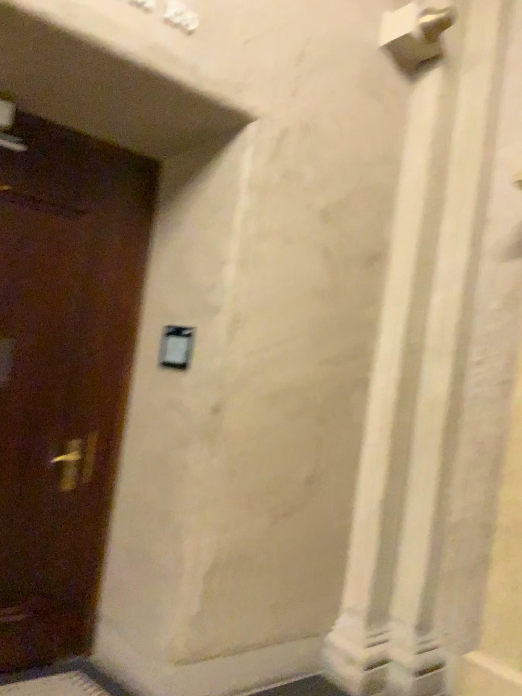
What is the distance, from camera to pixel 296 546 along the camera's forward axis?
3.00 m

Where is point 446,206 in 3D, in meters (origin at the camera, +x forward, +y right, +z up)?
(3.26, 1.03, 0.78)

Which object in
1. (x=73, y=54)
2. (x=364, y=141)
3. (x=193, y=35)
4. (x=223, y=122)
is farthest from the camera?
(x=364, y=141)

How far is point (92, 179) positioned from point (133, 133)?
0.29m

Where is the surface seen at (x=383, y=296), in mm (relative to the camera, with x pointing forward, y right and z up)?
(3186, 661, 271)

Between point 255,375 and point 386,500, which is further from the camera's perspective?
point 386,500

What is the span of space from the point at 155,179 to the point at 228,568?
1.97 metres

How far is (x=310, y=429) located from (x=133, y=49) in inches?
75.0

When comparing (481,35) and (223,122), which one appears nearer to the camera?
(223,122)

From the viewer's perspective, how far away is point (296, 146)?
2.85m

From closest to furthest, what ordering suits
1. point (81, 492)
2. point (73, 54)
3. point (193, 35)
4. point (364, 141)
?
point (73, 54) → point (193, 35) → point (81, 492) → point (364, 141)

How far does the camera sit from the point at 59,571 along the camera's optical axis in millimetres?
2809

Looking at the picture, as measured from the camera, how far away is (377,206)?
320 cm

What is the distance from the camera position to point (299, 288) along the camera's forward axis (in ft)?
9.55

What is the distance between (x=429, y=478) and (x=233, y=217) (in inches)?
68.3

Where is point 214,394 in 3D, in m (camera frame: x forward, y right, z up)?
(2.65, -0.22, -0.22)

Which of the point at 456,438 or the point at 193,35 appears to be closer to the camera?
the point at 193,35

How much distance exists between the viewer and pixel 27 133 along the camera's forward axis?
8.57 feet

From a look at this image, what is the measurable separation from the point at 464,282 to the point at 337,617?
1940 mm

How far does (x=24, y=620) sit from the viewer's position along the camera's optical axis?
107 inches

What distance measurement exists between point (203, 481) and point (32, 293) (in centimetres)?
115

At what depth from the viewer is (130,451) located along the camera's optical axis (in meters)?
2.89

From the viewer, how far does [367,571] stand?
10.3 ft
